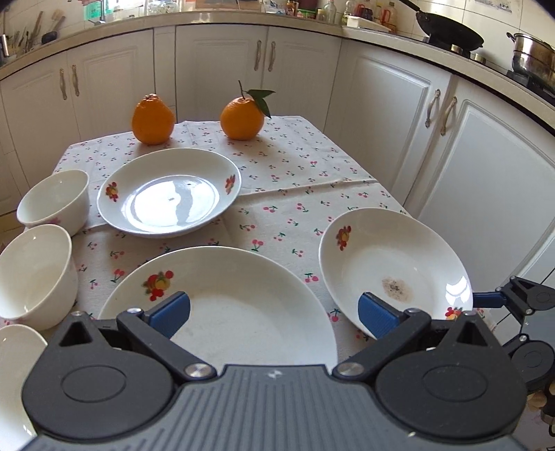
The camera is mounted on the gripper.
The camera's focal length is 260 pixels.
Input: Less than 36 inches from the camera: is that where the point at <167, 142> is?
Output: Yes
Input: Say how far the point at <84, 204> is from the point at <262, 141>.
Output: 13.1 inches
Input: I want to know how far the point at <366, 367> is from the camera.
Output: 2.4 inches
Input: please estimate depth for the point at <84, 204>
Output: 9.4 inches
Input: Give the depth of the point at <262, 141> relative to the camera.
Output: 18.4 inches
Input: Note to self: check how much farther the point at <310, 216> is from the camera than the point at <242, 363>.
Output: 5.6 inches
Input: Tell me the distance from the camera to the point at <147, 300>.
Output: 7.7 inches
